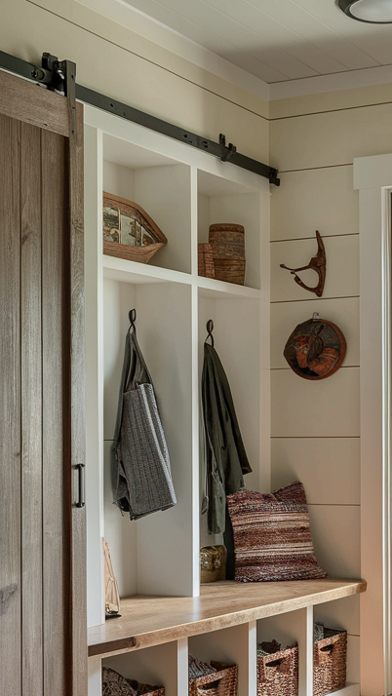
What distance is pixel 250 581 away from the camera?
4.68 m

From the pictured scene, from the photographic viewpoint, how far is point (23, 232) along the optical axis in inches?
126

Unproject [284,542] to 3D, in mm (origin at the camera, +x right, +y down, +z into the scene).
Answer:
(411, 904, 4744)

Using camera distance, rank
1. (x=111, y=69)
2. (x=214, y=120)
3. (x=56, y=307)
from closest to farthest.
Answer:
(x=56, y=307)
(x=111, y=69)
(x=214, y=120)

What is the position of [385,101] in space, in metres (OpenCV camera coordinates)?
(0.87, -1.12, 4.90)

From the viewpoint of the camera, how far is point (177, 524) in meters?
4.26

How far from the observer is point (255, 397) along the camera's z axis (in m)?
5.02

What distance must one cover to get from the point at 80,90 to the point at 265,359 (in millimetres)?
1801

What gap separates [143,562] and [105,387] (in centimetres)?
77

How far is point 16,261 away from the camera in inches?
124

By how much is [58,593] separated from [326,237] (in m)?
2.45

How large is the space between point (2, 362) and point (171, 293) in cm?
144

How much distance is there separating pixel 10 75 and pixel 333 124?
7.17 ft

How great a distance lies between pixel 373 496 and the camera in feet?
15.5

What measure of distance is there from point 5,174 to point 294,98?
2.34 m

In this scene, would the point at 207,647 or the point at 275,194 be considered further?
the point at 275,194

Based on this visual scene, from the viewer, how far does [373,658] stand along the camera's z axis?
184 inches

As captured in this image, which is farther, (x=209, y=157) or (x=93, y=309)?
(x=209, y=157)

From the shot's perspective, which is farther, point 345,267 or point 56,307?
point 345,267

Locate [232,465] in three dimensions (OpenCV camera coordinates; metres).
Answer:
(0.17, 0.54, 4.77)

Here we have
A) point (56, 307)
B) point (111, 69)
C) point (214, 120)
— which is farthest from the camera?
point (214, 120)

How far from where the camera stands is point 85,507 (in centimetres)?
334

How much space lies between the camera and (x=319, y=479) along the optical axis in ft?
16.1
